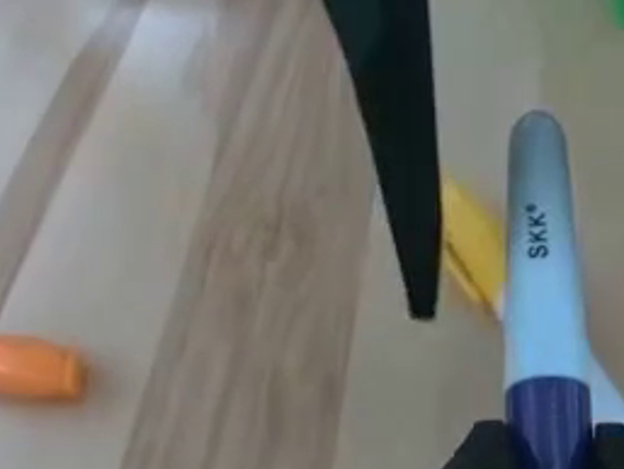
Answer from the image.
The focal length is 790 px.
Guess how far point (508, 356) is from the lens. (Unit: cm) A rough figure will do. The camera is separated from point (508, 356) by 11 centimetres.
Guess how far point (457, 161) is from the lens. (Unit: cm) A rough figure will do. The camera is separated from point (457, 161) by 21 centimetres.
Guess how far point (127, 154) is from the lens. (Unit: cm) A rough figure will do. The camera is separated from point (127, 154) by 24 centimetres.
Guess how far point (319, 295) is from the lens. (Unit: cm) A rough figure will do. The camera is separated from point (319, 295) by 19 centimetres.
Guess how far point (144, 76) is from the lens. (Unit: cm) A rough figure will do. The camera is separated from point (144, 76) by 27 centimetres.
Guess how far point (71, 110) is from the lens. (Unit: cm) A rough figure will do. The camera is separated from point (71, 110) by 26 centimetres.
